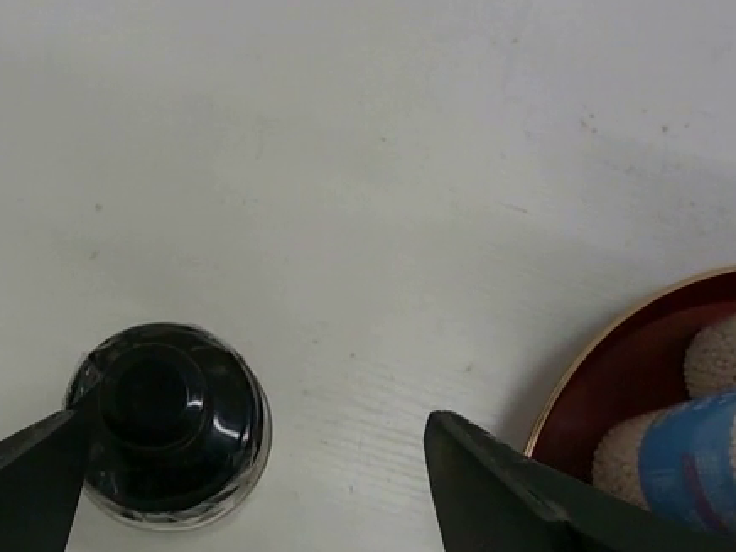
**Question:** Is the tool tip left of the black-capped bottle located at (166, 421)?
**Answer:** No.

